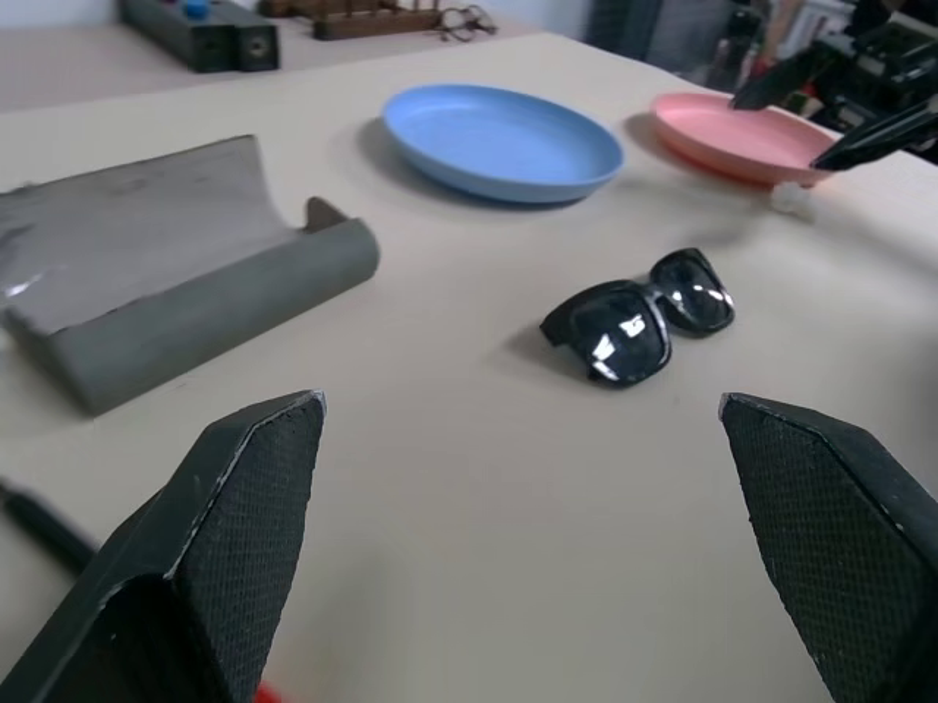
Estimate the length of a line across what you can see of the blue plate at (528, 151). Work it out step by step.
Real span ≈ 18.0 cm
Endpoints: (384, 115), (615, 173)
Apparent span = √((615 − 384)² + (173 − 115)²) = 238 px
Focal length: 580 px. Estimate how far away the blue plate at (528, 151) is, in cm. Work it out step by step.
Depth = focal length × real span / apparent span = 580 × 18.0 / 238 = 43.9 cm
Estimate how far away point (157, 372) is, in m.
0.218
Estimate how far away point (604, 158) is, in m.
0.440
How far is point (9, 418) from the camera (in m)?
0.207
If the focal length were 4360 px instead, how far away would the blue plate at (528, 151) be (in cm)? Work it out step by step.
Depth = focal length × real span / apparent span = 4360 × 18.0 / 238 = 329.7 cm
